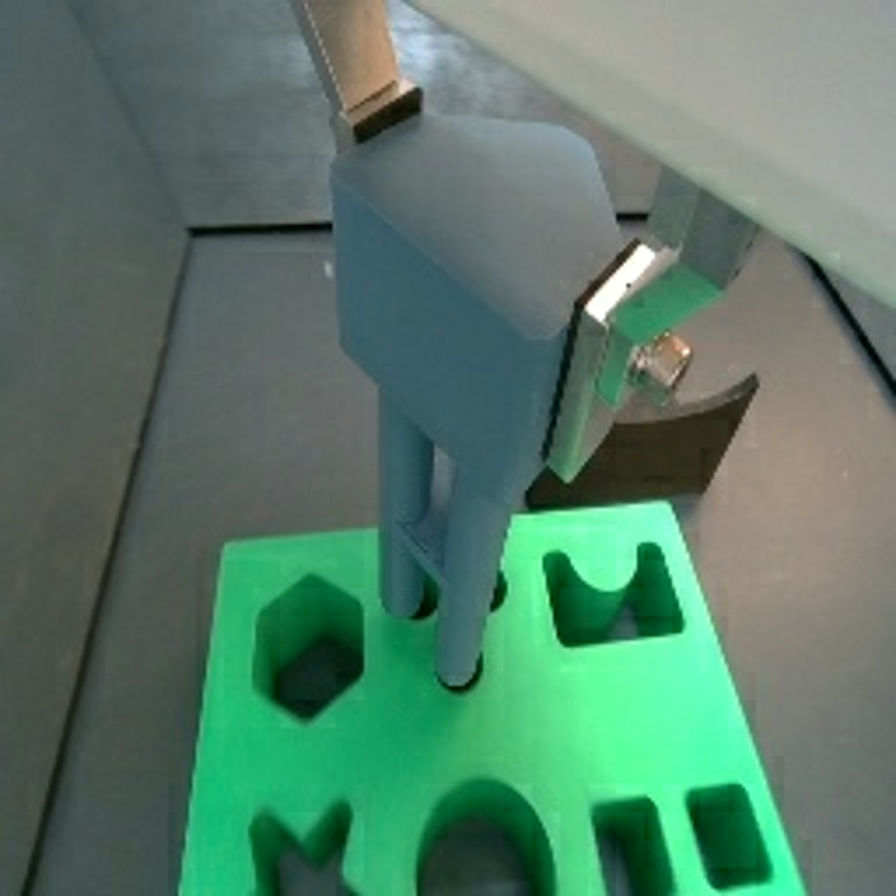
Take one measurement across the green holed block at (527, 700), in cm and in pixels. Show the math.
Real span ≈ 22.9 cm
Edges: (204, 700), (736, 700)
Span in pixels = 736 - 204 = 532 px
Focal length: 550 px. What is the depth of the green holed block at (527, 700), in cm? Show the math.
Distance = focal length · real span / span in pixels = 550 · 22.9 / 532 = 23.7 cm
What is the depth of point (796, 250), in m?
0.49
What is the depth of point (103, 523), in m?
0.32
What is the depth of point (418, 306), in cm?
12.4
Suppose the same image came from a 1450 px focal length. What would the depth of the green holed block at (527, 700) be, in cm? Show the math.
Distance = focal length · real span / span in pixels = 1450 · 22.9 / 532 = 62.4 cm
